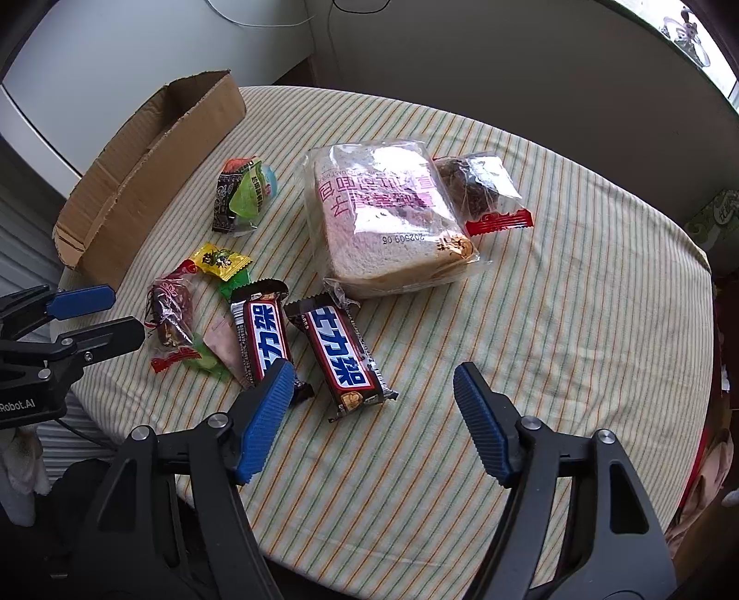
Q: Does the bagged bread loaf at pixel (392, 222) lie beyond 200 millimetres of the camera? Answer in JSON.
A: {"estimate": false}
